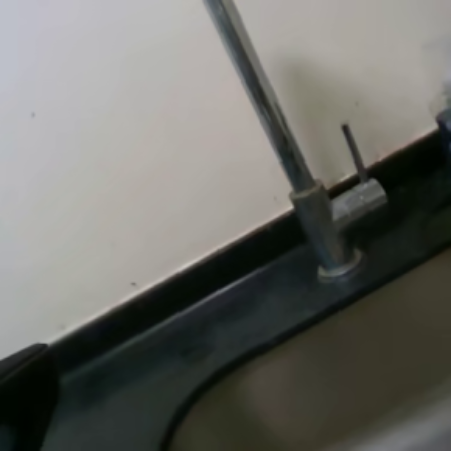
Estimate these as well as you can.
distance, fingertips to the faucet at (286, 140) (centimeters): 30.5
